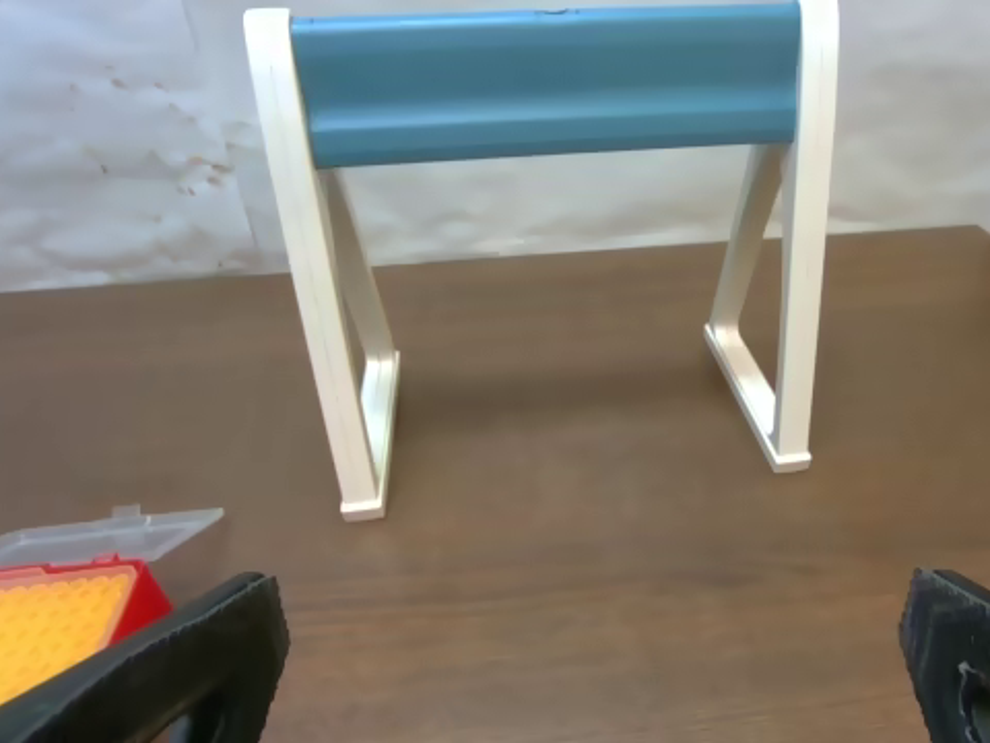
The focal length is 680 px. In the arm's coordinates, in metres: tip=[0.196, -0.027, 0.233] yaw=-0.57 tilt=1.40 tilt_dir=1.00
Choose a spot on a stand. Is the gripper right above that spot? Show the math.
Stand: pixel (547, 83)
Where the gripper would land: below the picture
Error right in the picture ≈ -0.031 m
Error up in the picture ≈ 0.309 m
Picture right, in the arm's axes = (cos(yaw), sin(yaw)) = (cos(-0.57), sin(-0.57)) = (0.842, -0.540)
Picture up, in the arm's axes = (-sin(yaw), cos(yaw)) = (0.540, 0.842)
Move = error right × picture right + error up × picture up = -0.031 × (0.842, -0.540) + 0.309 × (0.540, 0.842) = (0.141, 0.277) m
Goal = tip + move = (0.196, -0.027) + (0.141, 0.277) = (0.337, 0.250) m
Distance to move = √(0.141² + 0.277²) = 0.311 m
Lined up (within 0.02 m)? 0.311 ≥ 0.02, so no
